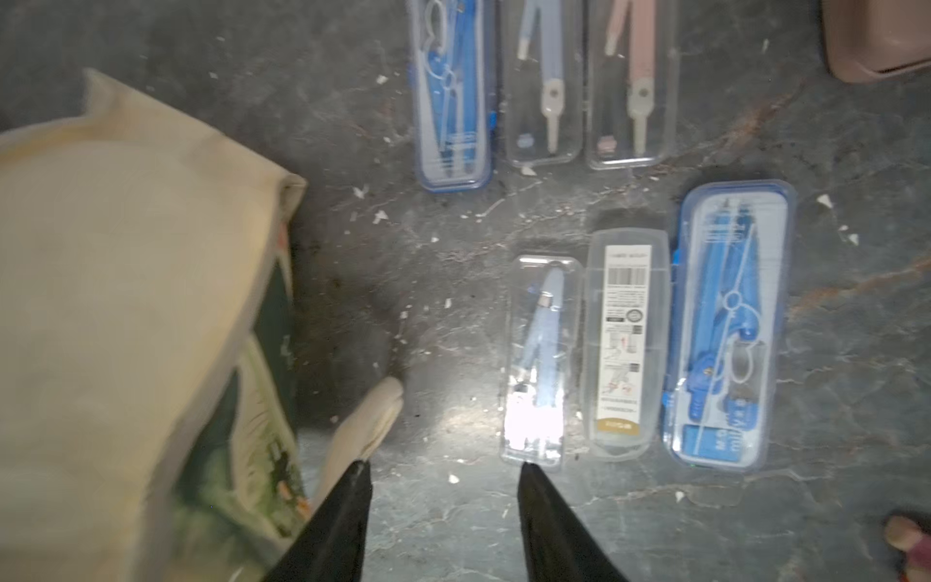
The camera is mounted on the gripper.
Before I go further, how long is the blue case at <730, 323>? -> Approx. 6.3 in.
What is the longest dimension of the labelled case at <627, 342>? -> Approx. 5.7 in.
